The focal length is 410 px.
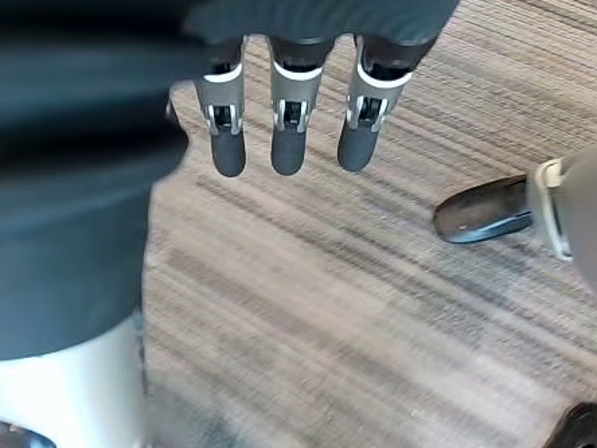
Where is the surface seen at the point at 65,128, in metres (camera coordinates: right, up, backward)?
(-0.031, 0.013, -0.053)

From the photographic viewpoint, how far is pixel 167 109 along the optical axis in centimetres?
6.6

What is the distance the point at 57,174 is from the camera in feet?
0.173

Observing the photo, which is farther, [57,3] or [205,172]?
[205,172]

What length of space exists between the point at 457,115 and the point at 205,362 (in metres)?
0.482

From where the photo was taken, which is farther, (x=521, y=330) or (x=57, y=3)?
(x=521, y=330)

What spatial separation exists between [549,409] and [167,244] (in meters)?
0.550

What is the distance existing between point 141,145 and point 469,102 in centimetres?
59.0

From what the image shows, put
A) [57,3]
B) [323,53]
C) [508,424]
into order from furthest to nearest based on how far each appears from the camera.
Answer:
[508,424] > [323,53] > [57,3]

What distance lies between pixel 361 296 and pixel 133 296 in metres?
0.499

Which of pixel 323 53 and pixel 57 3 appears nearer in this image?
pixel 57 3

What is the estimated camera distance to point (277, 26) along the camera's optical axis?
2.84 inches

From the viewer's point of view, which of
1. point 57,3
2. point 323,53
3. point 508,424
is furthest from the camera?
point 508,424

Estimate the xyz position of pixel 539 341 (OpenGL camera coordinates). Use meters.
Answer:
(0.300, -0.148, -0.525)

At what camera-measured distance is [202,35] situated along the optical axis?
65mm

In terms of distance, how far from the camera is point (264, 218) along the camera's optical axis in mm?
584

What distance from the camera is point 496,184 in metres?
0.515

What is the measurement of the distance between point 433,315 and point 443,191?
164mm

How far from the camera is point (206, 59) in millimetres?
65

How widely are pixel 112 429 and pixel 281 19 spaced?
85mm

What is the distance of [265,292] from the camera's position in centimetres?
56.4

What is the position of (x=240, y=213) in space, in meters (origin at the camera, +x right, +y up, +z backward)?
(-0.086, 0.015, -0.589)

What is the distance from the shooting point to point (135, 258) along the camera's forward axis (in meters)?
0.071
